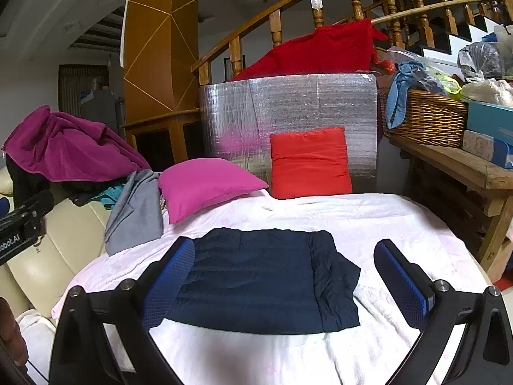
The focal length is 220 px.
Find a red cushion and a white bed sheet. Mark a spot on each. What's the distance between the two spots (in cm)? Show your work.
Red cushion: at (309, 165), depth ≈ 106.1 cm
White bed sheet: at (338, 215), depth ≈ 77.7 cm
Difference in the image plane ≈ 20.7 cm
Depth difference = 106.1 − 77.7 = 28.4 cm
Total distance = √(difference in the image plane² + depth difference²) = √(20.7² + 28.4²) = 35.1 cm
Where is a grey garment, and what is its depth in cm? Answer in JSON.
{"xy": [136, 221], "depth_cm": 69.5}
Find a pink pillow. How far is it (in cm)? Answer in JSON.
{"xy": [195, 184], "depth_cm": 75.2}
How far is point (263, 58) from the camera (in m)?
1.074
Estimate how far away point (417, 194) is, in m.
1.099
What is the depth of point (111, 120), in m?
3.341
